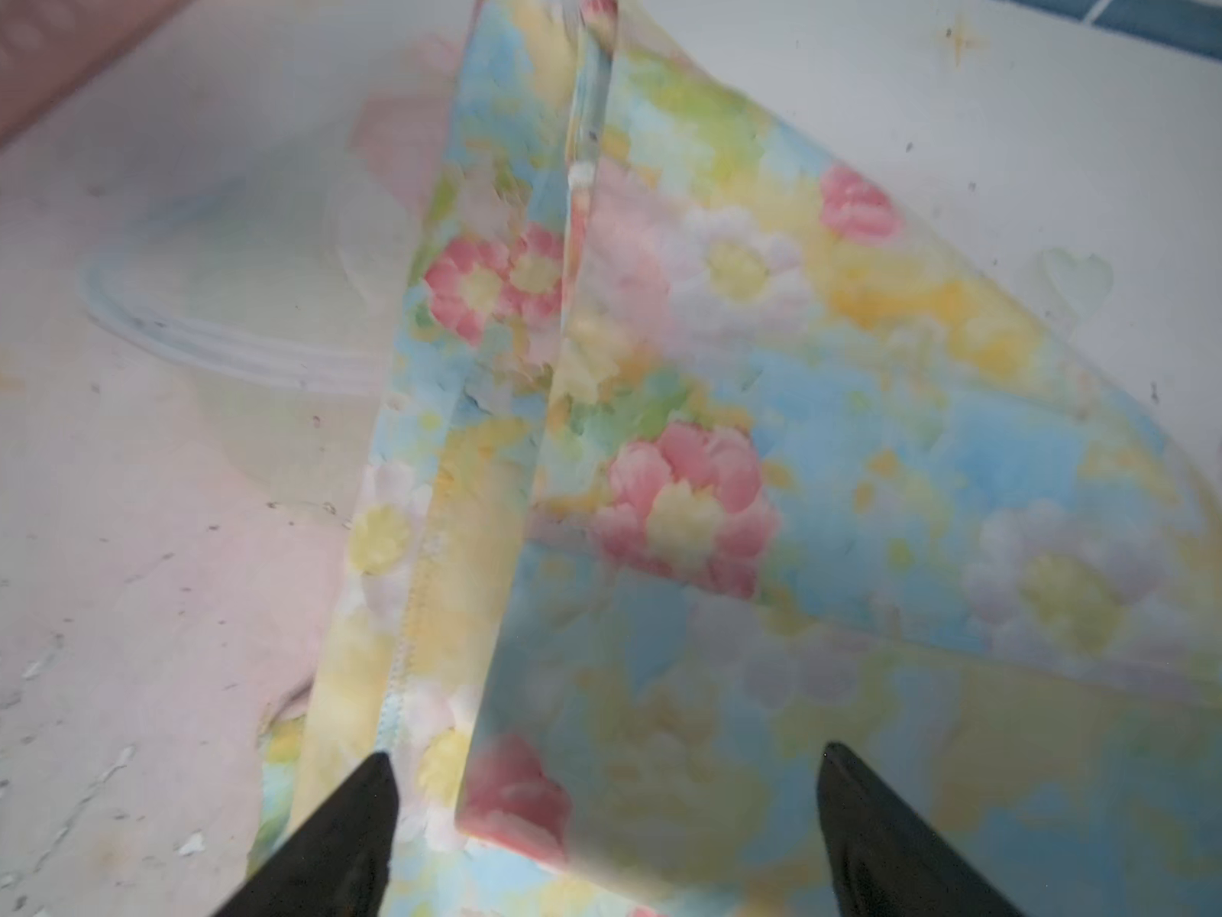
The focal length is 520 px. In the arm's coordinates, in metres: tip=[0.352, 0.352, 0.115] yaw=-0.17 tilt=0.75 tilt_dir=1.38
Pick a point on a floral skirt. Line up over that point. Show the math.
Floral skirt: at (767, 476)
Going straight down, the gripper lands at: (590, 705)
Gap right in the image ≈ 0.058 m
Gap up in the image ≈ 0.070 m
Image right, in the arm's axes = (cos(yaw), sin(yaw)) = (cos(-0.17), sin(-0.17)) = (0.986, -0.169)
Image up, in the arm's axes = (-sin(yaw), cos(yaw)) = (0.169, 0.986)
Move = gap right × image right + gap up × image up = 0.058 × (0.986, -0.169) + 0.070 × (0.169, 0.986) = (0.069, 0.059) m
Goal = tip + move = (0.352, 0.352) + (0.069, 0.059) = (0.421, 0.411) m
Distance to move = √(0.069² + 0.059²) = 0.091 m
Lined up before moving (within 0.02 m)? 0.091 ≥ 0.02, so no
